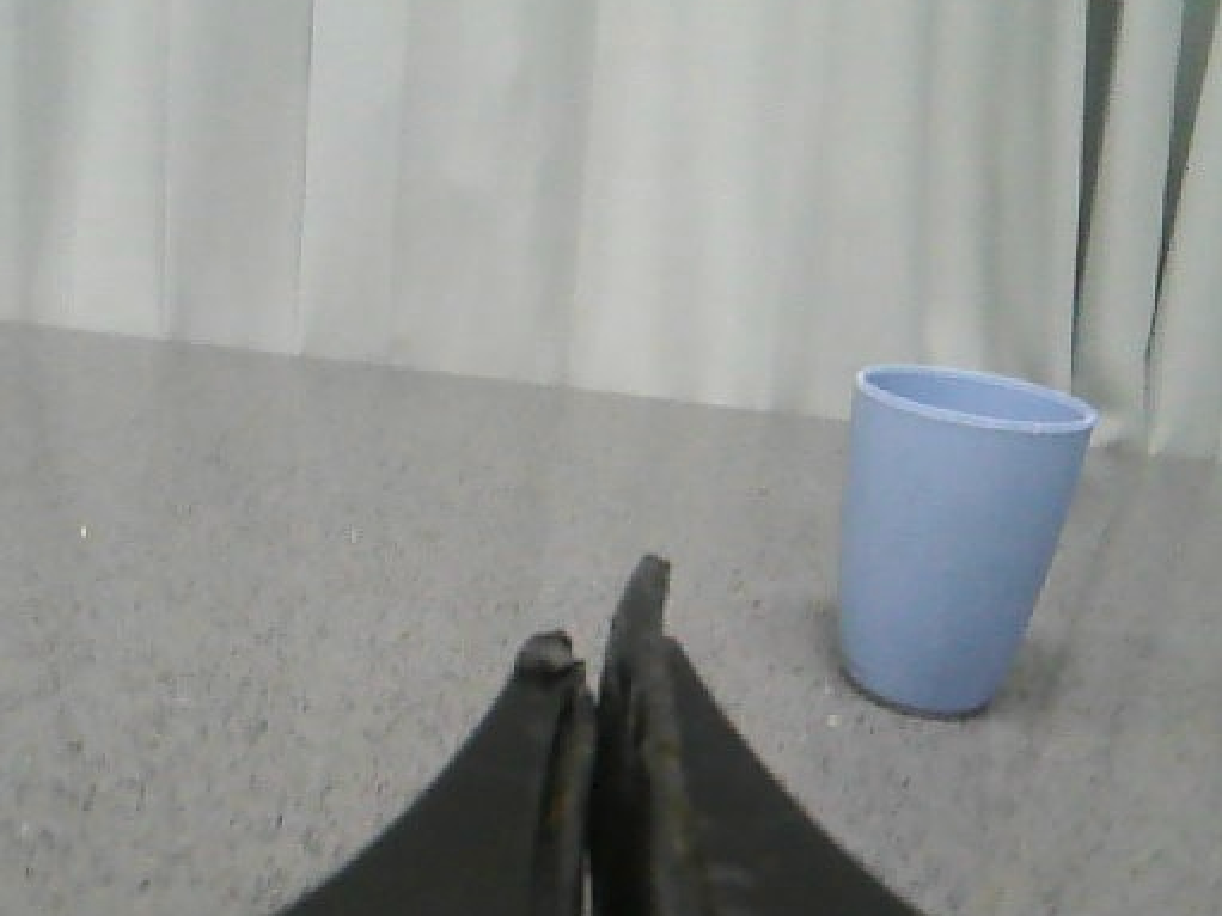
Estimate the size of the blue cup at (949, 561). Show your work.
Actual size ~ 12.5 cm
Opposite edges: (924, 714), (980, 374)
Apparent size = sqrt((980 - 924)**2 + (714 - 374)**2) = 345 px
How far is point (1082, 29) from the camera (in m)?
0.723
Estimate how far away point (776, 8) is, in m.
0.727
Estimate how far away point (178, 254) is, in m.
0.777
